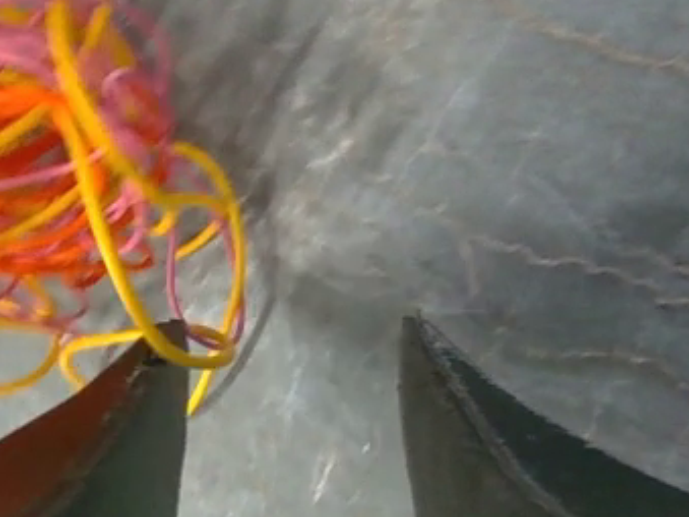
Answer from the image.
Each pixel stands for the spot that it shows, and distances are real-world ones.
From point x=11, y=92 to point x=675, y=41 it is 10.7 centimetres.
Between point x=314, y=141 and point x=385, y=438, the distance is 5.8 centimetres.
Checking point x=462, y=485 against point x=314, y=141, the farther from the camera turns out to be point x=314, y=141.
